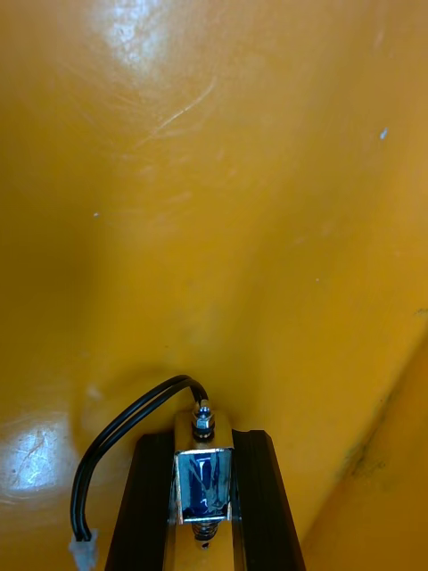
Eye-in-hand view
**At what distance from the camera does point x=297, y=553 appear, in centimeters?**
6.7 cm

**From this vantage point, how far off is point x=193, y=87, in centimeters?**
6.3 cm

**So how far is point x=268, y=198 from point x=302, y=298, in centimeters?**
3.0 cm

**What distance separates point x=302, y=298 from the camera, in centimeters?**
9.3 cm

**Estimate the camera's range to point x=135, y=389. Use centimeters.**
8.7 cm

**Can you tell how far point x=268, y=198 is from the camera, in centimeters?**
7.8 cm

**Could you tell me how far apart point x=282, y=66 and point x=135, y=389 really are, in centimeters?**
7.8 cm

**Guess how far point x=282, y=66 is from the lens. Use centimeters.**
6.7 cm

